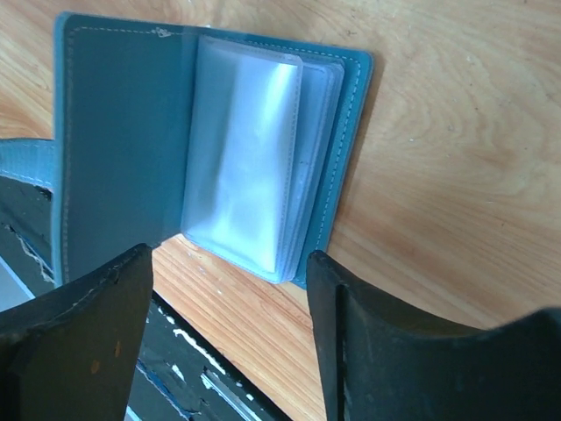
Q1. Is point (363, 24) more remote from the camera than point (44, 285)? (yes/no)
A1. No.

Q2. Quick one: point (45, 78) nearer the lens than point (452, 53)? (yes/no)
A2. No.

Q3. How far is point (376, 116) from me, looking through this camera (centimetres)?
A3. 14.6

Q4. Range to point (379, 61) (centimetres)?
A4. 14.1

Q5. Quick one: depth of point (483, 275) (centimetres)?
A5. 14.3

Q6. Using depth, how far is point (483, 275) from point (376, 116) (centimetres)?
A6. 7.0

